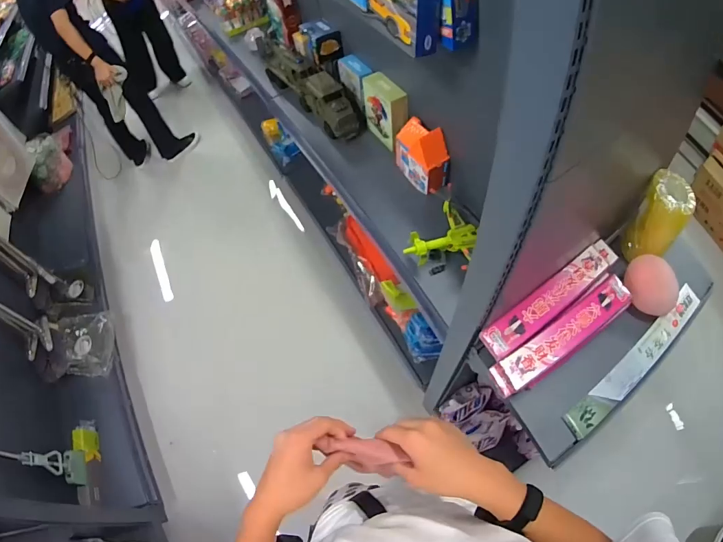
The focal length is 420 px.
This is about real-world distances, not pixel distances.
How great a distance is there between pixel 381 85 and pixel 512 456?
1.364 metres

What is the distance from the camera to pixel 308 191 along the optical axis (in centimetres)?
194.5

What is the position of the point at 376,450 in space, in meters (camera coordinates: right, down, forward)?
(0.027, 0.224, 0.496)

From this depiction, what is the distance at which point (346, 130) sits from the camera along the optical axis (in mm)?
1441

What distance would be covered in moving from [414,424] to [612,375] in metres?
0.548

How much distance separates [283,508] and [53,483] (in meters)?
1.310

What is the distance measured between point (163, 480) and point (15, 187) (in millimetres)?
1704

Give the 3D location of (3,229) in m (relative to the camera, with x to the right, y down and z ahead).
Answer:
(-1.721, -0.196, 1.498)

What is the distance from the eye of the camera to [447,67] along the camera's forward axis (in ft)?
3.307

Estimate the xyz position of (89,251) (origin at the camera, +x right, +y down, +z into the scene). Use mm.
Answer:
(-1498, -99, 1996)

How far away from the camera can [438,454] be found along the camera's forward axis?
45.3 cm

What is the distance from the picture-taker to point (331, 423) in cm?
48.9

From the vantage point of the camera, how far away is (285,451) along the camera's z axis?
0.452 m

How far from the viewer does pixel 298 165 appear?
78.70 inches

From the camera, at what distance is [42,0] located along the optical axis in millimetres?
1179

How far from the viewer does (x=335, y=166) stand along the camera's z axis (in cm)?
142.8
